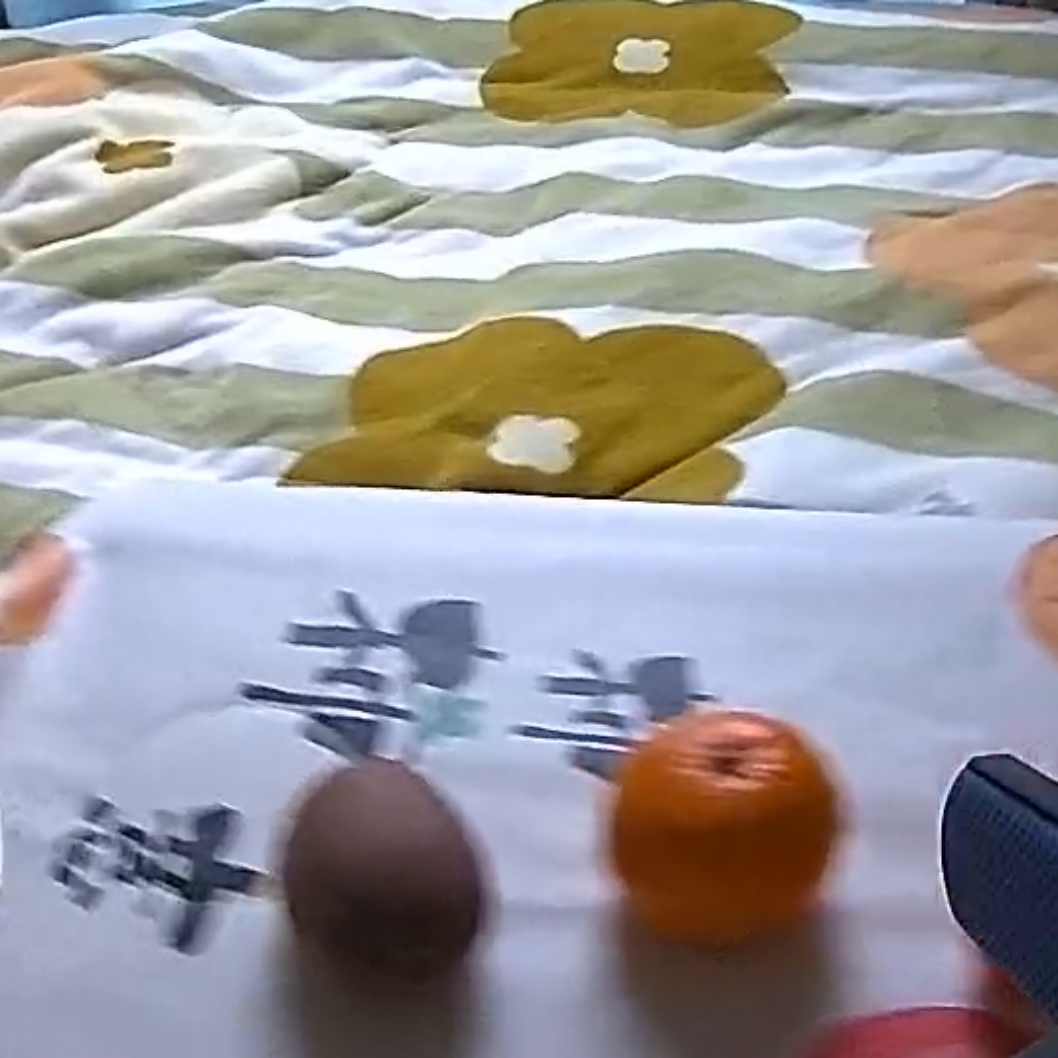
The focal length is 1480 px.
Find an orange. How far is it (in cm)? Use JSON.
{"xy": [729, 814], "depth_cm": 32.5}
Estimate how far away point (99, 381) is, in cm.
92.7
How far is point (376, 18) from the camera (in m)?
1.33
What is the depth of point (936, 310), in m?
0.91
